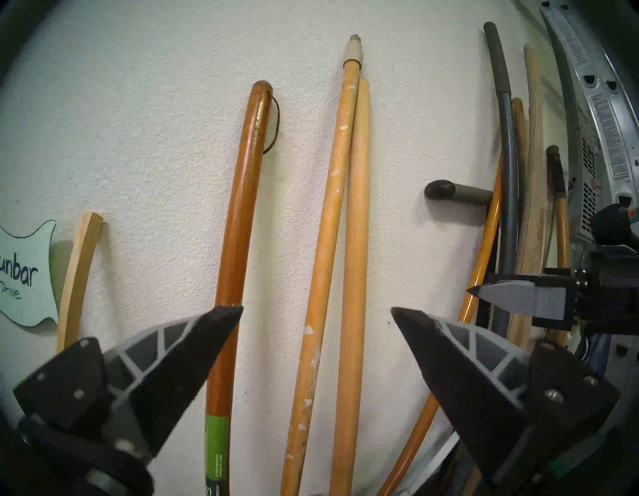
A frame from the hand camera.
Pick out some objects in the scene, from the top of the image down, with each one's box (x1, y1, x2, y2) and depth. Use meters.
1. black metal pole: [484, 22, 518, 337], 0.423 m
2. wooden stick: [281, 37, 361, 496], 0.259 m
3. wooden stick: [508, 44, 549, 348], 0.406 m
4. wooden stick: [329, 79, 370, 496], 0.291 m
5. wooden stick: [205, 81, 273, 496], 0.267 m
6. wooden stick: [511, 98, 528, 230], 0.503 m
7. wooden stick: [378, 154, 503, 496], 0.345 m
8. brown wooden handle: [458, 154, 503, 323], 0.396 m
9. brown wooden handle: [378, 394, 439, 496], 0.352 m
10. light green sign: [205, 414, 229, 481], 0.241 m

